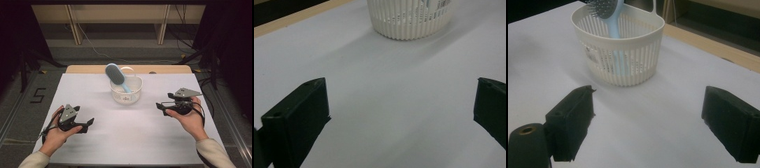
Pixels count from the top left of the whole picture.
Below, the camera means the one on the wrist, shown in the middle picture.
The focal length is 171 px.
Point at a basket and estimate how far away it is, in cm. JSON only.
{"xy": [412, 9], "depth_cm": 24.4}
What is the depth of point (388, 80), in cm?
22.7
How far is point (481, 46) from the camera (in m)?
0.266
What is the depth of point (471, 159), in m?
0.153
